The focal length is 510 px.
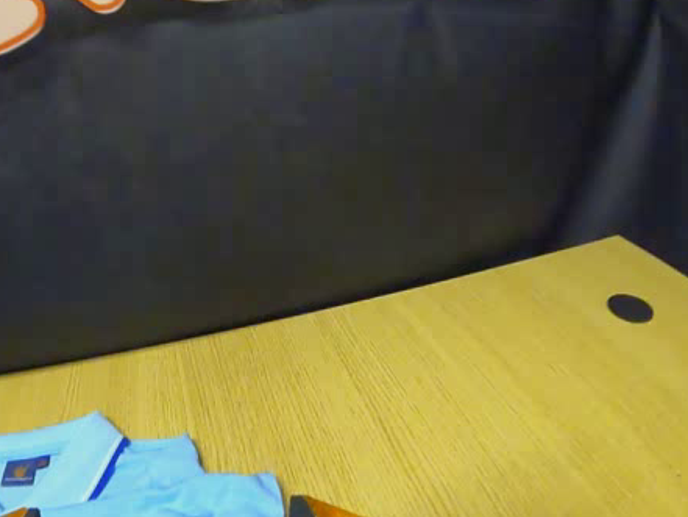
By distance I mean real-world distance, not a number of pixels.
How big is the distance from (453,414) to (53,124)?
38.0cm

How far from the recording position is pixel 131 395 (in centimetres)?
36.6

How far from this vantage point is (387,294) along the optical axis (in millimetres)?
524

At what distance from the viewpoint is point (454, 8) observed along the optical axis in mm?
427

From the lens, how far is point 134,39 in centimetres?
31.9

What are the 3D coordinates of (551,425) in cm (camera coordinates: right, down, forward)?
(16.1, 12.5, 32.4)

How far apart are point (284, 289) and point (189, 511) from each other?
25.3cm

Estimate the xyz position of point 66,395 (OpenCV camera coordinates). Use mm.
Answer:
(-230, 133, 361)

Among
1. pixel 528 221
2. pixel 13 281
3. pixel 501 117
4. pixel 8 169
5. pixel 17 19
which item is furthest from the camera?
pixel 528 221

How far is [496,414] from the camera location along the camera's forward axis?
34.0cm

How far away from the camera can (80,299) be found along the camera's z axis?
38.4 centimetres

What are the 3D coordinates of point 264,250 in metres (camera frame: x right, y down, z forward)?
(-0.070, -0.008, 0.441)

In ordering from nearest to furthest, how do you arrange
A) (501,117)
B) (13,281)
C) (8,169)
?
(8,169), (13,281), (501,117)

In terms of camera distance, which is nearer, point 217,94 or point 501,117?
point 217,94

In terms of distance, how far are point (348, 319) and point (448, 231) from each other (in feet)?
0.506

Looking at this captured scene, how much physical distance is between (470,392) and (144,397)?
25.9 cm

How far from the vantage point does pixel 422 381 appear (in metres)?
0.379

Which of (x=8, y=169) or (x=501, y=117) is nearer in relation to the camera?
(x=8, y=169)

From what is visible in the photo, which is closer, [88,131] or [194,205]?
[88,131]

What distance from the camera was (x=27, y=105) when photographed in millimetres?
299

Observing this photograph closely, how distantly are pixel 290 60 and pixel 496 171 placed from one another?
10.11 inches

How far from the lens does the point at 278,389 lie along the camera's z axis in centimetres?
37.4

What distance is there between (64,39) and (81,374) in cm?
32.4
